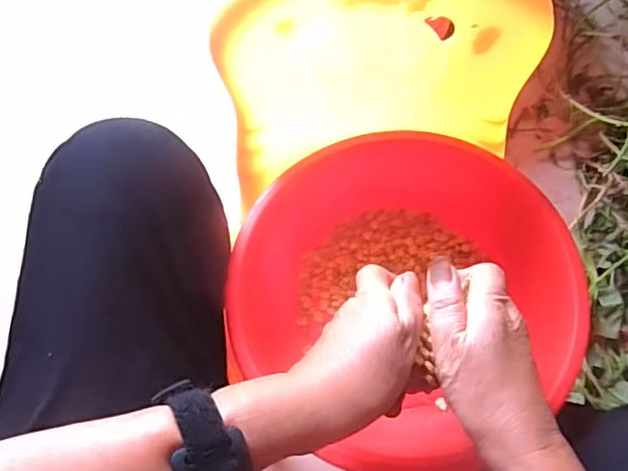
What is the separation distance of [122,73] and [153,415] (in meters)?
1.014

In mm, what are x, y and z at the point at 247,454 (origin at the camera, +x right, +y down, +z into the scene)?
(-32, 108, 280)

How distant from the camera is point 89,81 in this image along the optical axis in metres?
1.138

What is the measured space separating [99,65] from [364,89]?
84.4 cm

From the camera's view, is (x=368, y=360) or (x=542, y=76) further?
(x=542, y=76)

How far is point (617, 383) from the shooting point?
2.388 feet

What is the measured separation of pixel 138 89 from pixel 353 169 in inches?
31.56

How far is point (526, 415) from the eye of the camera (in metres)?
0.310

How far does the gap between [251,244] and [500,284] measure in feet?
0.671

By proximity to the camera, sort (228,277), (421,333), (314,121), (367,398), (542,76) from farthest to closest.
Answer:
(542,76) > (314,121) > (228,277) > (421,333) > (367,398)

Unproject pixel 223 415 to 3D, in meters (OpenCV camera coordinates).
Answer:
(-0.045, 0.089, 0.284)

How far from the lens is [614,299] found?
726mm

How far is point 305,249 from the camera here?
0.548 meters

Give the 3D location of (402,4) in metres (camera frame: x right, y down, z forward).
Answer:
(0.063, -0.164, 0.398)

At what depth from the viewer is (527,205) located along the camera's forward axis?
45.9cm

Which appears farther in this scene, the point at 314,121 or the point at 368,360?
the point at 314,121

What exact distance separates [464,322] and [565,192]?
571 millimetres

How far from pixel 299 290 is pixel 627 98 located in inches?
26.27

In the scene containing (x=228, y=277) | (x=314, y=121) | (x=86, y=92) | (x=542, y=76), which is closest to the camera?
(x=228, y=277)

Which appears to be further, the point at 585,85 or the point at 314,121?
the point at 585,85

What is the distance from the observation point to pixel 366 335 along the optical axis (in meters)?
0.327

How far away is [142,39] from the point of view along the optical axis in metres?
1.156

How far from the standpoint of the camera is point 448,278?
357 mm
